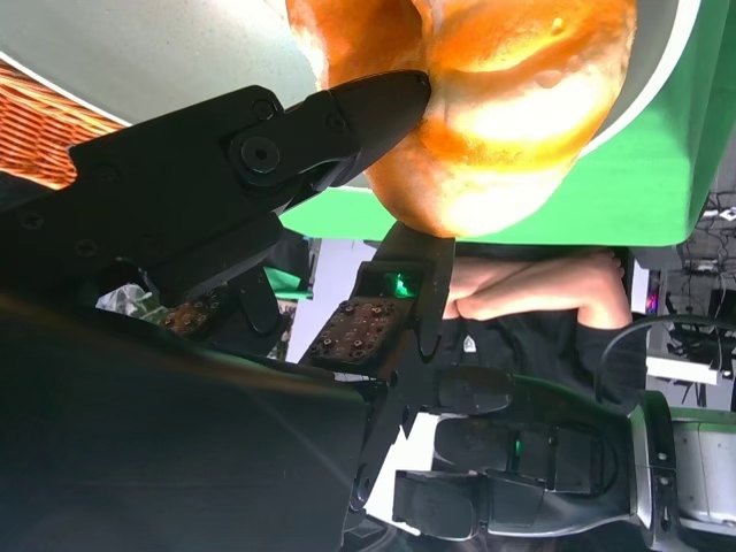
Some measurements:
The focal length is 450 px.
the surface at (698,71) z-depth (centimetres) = 28.0
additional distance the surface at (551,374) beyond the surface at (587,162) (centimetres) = 44.3
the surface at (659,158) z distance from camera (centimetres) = 33.6
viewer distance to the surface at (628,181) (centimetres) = 38.1
